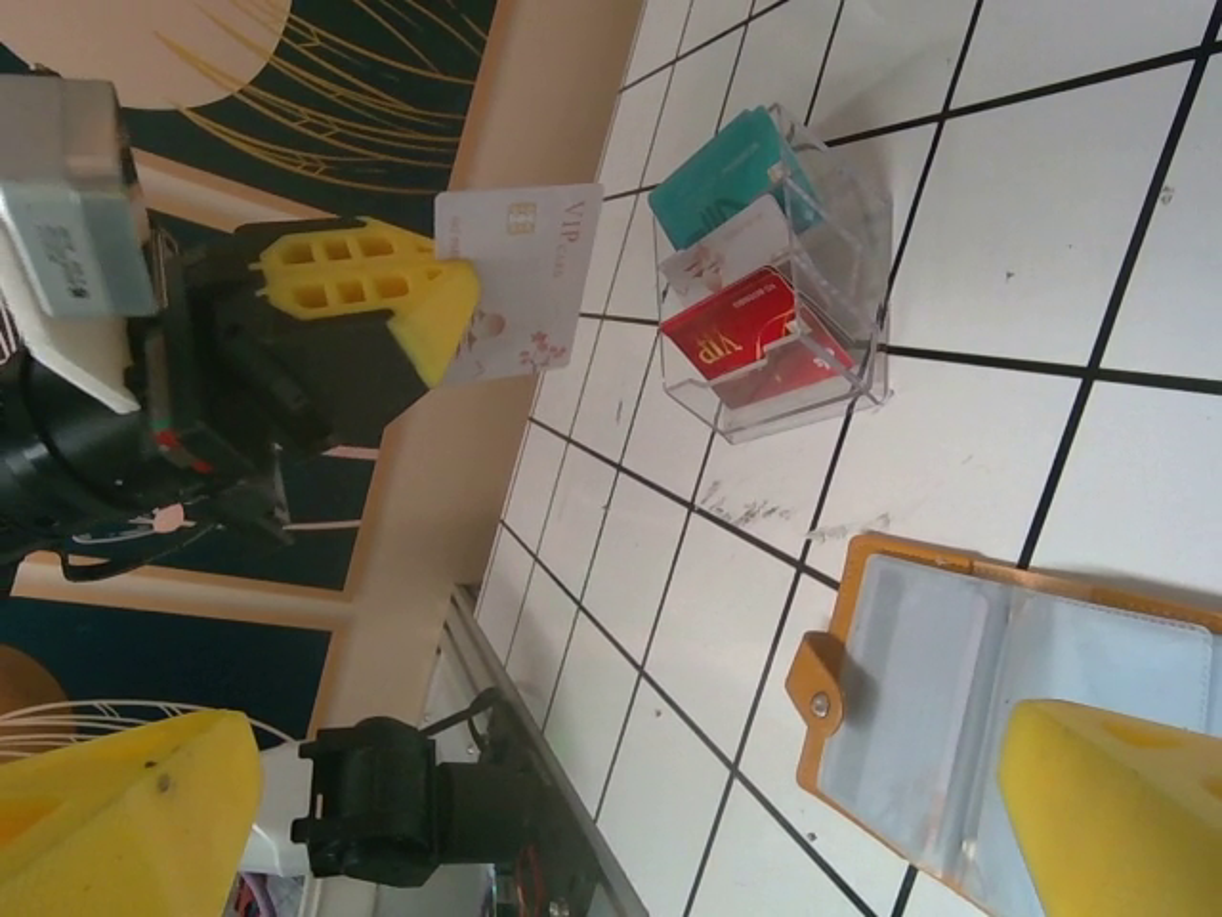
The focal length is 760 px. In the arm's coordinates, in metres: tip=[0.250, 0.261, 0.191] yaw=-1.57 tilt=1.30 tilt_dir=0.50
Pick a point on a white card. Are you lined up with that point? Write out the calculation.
White card: at (753, 239)
Spot straight below the gripper: right of the image
Offset right in the image ≈ -0.087 m
Offset up in the image ≈ 0.236 m
Image right, in the arm's axes = (cos(yaw), sin(yaw)) = (cos(-1.57), sin(-1.57)) = (0.001, -1.000)
Image up, in the arm's axes = (-sin(yaw), cos(yaw)) = (1.000, 0.001)
Move = offset right · image right + offset up · image up = -0.087 · (0.001, -1.000) + 0.236 · (1.000, 0.001) = (0.236, 0.087) m
New position = tip + move = (0.250, 0.261) + (0.236, 0.087) = (0.486, 0.348) m
Length of the move = √(0.236² + 0.087²) = 0.252 m
Lined up (within 0.02 m)? 0.252 ≥ 0.02, so no
